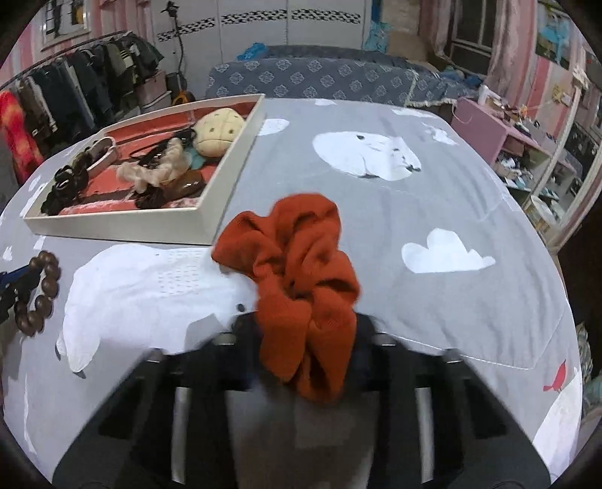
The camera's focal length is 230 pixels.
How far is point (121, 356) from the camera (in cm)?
9.5
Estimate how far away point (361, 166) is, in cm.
20.3
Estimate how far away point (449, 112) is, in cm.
121.8
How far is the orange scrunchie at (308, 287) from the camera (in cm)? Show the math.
Physical size ≈ 4.4 cm
Edges: (255, 317), (357, 282)
Size in pixels = √((357 - 255)² + (317 - 282)²) = 108 px
Depth = focal length · physical size / size in pixels = 230 · 4.4 / 108 = 9.4 cm
